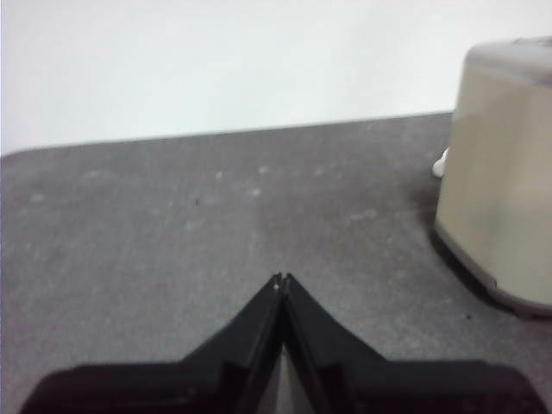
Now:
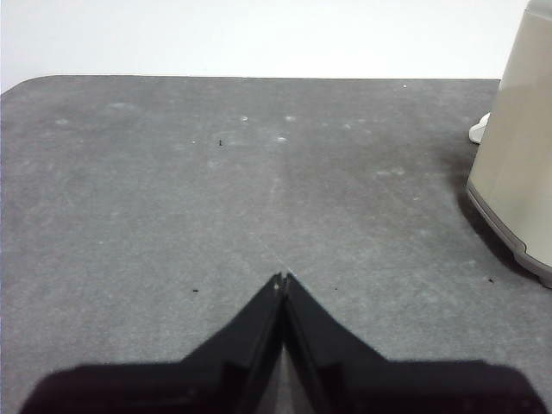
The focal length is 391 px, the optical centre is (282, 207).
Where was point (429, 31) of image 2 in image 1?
[385, 74]
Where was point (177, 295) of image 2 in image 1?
hidden
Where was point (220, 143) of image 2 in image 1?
[197, 203]
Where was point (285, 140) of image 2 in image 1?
[260, 193]
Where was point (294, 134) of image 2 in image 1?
[268, 185]
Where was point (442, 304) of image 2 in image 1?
[425, 347]
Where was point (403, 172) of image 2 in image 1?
[375, 214]
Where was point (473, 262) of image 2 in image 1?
[450, 300]
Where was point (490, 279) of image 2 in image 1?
[468, 316]
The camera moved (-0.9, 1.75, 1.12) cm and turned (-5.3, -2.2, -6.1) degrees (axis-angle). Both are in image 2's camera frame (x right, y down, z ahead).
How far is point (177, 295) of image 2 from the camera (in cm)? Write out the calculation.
Match in image 1: hidden, so can't triangulate
Estimated depth ≈ 27.3 cm
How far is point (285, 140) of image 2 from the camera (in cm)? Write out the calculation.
Match in image 1: (260, 193)
Lens distortion: small
Without the rotation = (260, 193) rotated by (5.3, 2.2, 6.1) degrees = (278, 155)
Disparity in y = 155 − 140 = 15 px
Pixels from centre = 155 − 207 = -52 px
Depth = (focal length × move down − pixels from centre × move ahead) / disparity = (391 × 1.75 − (-52) × 1.12) / 15 = (684.25 − (-58.24)) / 15 = 742.49 / 15 = 49.5 cm
